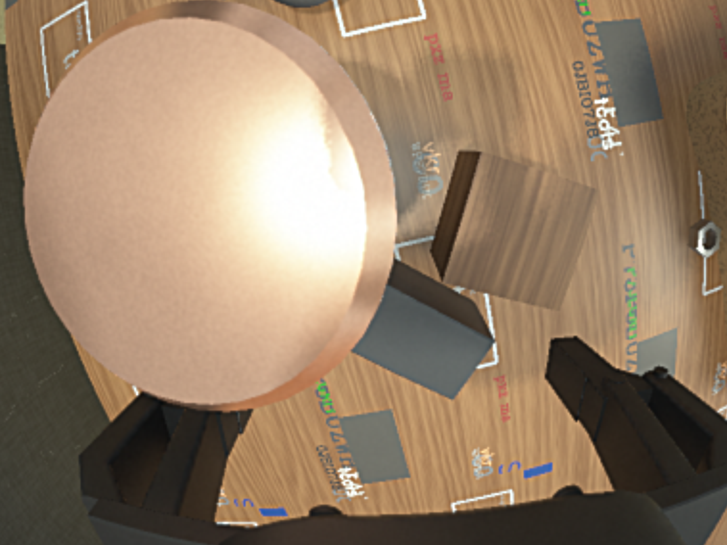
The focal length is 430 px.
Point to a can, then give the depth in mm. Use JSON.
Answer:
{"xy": [211, 206], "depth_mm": 54}

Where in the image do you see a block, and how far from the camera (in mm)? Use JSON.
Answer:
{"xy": [426, 332], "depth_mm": 143}

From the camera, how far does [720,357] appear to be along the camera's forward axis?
0.188 m

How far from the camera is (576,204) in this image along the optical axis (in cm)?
12.7

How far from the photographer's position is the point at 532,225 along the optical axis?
130 mm

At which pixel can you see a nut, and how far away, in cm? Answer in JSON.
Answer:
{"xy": [710, 236], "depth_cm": 16.5}

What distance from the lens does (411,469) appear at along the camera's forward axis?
0.213 metres

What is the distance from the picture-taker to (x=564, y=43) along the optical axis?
0.488 ft

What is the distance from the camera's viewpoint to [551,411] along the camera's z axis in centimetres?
19.9

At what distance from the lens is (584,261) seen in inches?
6.93

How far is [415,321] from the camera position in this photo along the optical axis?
142 millimetres
